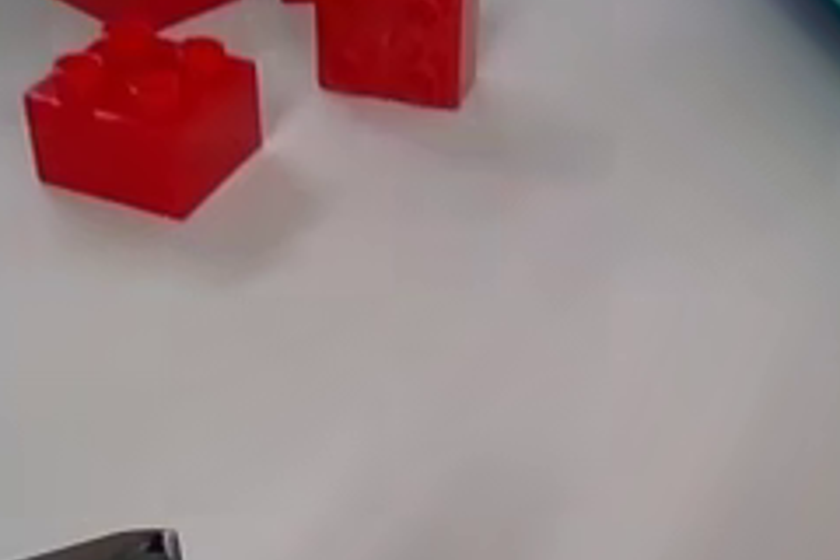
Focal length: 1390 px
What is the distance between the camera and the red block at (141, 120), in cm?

24.8 cm

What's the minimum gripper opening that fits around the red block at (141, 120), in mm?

42 mm

